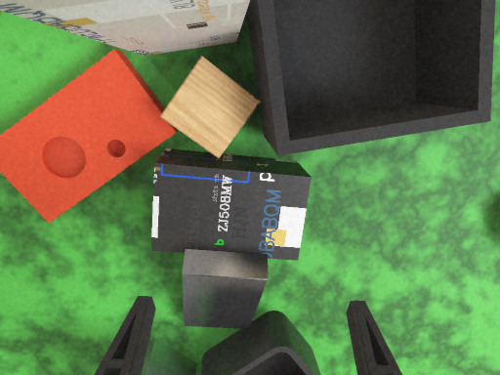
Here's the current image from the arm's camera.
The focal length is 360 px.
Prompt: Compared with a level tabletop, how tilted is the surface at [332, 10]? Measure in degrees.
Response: Approx. 0°

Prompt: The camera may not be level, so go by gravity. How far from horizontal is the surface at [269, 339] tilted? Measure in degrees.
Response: Approx. 90°

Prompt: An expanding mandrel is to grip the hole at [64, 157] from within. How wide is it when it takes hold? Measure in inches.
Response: Approx. 1.0 inches

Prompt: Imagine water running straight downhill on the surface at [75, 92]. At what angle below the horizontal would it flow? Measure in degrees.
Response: Approx. 0°

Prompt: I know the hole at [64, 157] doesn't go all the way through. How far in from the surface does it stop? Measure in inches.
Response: Approx. 0.2 inches

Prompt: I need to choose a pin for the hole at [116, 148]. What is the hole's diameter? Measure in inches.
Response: Approx. 0.4 inches

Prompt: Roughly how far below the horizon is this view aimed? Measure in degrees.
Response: Approx. 73°

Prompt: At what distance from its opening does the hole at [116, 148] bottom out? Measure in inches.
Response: Approx. 0.4 inches

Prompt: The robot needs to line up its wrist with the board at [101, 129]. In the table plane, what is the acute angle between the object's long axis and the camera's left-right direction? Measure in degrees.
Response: Approx. 34°

